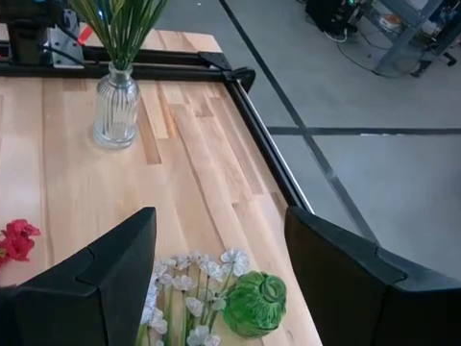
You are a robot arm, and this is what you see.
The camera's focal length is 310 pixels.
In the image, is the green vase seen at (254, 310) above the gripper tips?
No.
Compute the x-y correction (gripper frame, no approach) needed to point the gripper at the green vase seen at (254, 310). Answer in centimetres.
You'd move 4.8 centimetres right and 19.8 centimetres down.
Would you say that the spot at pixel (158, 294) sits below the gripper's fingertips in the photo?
Yes.
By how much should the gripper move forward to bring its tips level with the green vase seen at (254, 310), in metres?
Estimated 0.158 metres.
